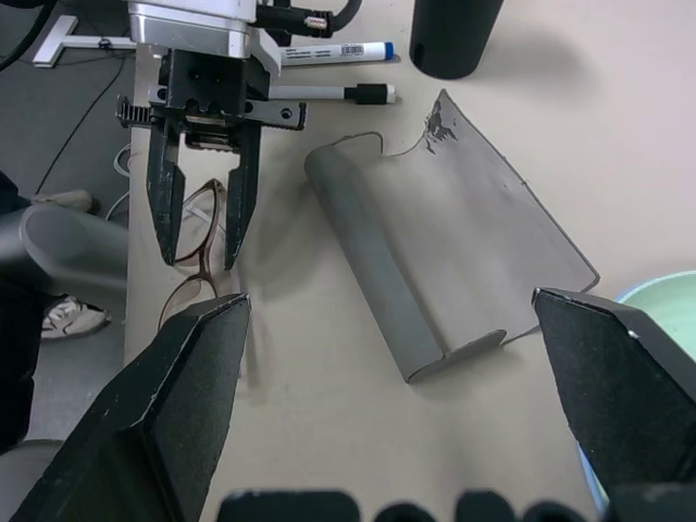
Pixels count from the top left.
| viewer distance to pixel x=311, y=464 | 8.2 in. |
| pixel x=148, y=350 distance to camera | 2.8 in. |
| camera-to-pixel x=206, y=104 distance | 7.8 in. |
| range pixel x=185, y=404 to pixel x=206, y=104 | 6.5 in. |
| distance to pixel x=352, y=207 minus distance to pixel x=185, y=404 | 7.5 in. |
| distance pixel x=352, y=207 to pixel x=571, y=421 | 7.3 in. |
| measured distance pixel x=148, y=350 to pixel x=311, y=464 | 6.4 in. |
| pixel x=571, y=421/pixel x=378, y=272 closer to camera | Pixel x=571, y=421. |
